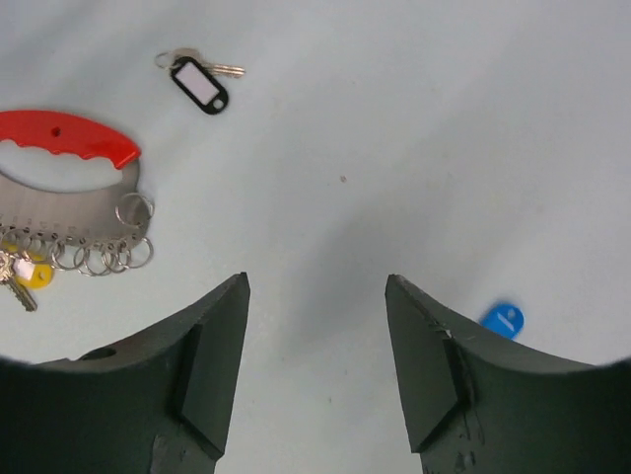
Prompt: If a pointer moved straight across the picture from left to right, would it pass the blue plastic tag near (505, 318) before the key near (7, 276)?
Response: no

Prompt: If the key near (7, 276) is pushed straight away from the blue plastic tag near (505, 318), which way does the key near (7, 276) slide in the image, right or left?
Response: left

